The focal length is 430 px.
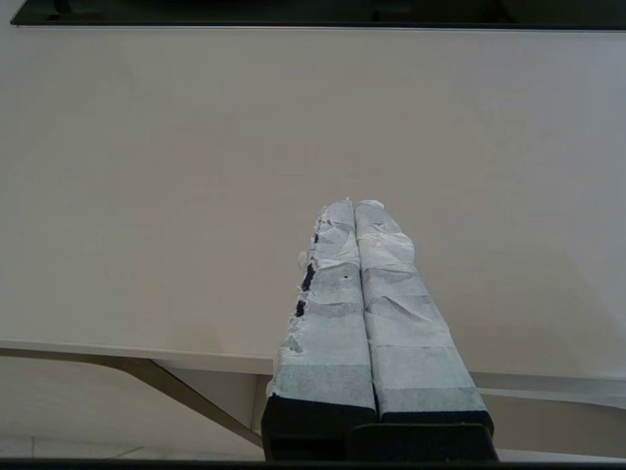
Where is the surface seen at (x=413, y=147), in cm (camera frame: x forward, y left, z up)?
(29.0, -6.9, 6.0)

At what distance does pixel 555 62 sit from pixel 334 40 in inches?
7.16

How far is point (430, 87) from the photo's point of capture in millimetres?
326

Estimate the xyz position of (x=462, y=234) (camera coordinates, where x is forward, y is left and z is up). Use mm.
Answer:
(247, -88, 0)

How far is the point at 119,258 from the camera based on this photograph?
0.24m

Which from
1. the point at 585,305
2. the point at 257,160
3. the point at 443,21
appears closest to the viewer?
the point at 585,305

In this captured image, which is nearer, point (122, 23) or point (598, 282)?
point (598, 282)

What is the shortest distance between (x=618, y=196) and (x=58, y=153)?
1.207ft

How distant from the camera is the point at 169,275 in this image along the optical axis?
23.4cm

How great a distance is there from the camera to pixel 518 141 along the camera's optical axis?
29.1cm

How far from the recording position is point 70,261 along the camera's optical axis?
9.54 inches

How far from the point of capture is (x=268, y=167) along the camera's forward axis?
28.0 centimetres

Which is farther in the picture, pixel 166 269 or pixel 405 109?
pixel 405 109

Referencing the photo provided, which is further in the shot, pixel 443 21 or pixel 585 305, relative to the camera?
pixel 443 21

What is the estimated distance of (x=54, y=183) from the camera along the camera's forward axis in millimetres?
278

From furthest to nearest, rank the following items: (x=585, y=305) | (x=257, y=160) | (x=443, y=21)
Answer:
(x=443, y=21)
(x=257, y=160)
(x=585, y=305)

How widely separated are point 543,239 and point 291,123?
0.598ft

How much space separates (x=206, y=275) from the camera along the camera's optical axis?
0.766 ft

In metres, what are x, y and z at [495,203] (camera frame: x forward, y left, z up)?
(0.260, -0.113, 0.019)

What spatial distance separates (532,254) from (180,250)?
200 mm

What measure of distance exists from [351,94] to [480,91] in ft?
0.32

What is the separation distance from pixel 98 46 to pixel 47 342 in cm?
27.4

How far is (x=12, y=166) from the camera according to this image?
11.37 inches
